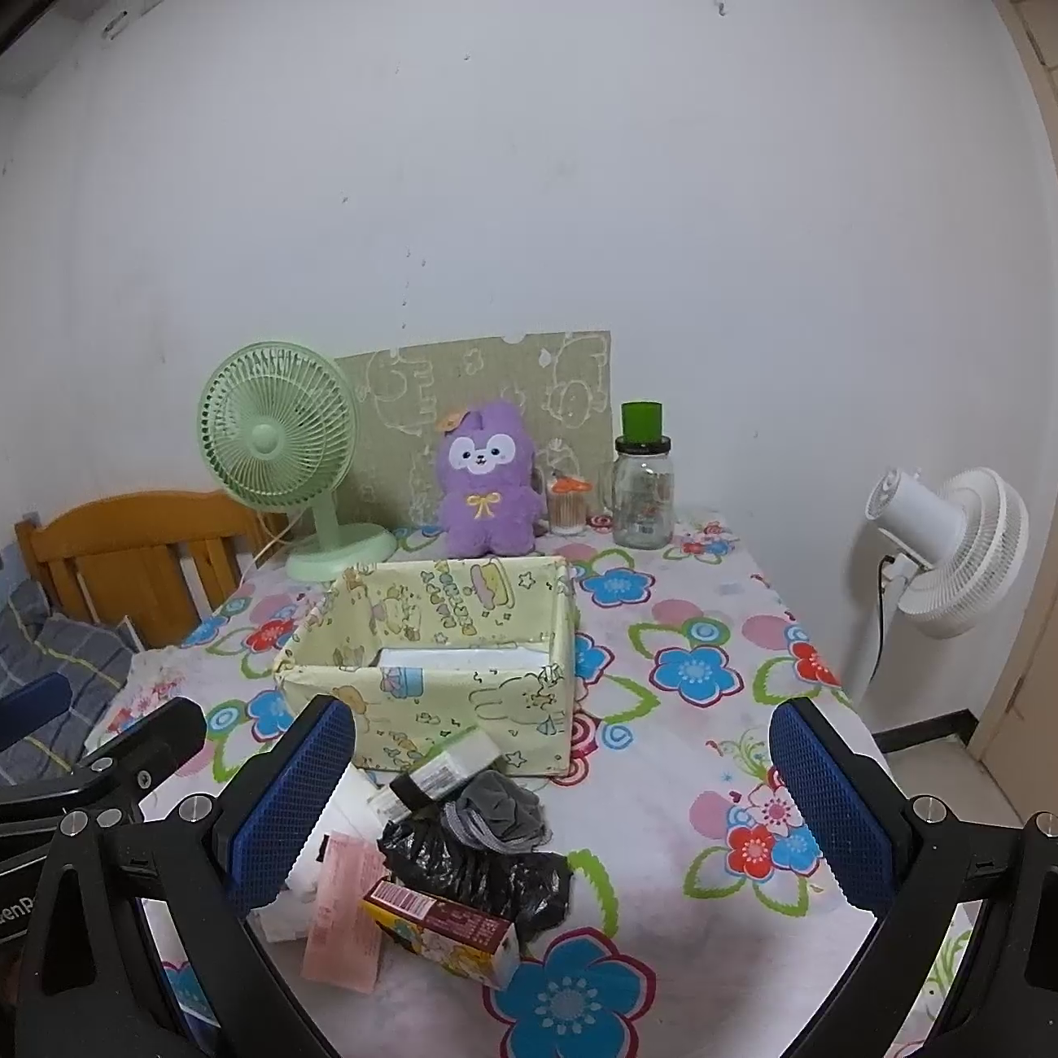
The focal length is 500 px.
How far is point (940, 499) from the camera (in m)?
0.60
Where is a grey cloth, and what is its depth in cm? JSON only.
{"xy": [496, 810], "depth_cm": 24.6}
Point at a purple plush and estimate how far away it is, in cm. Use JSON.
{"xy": [488, 481], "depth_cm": 64.1}
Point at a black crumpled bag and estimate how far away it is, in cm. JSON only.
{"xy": [476, 867], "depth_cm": 23.0}
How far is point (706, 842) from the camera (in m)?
0.26
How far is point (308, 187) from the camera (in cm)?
54.7
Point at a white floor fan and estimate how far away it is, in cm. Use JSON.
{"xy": [944, 546], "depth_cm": 59.4}
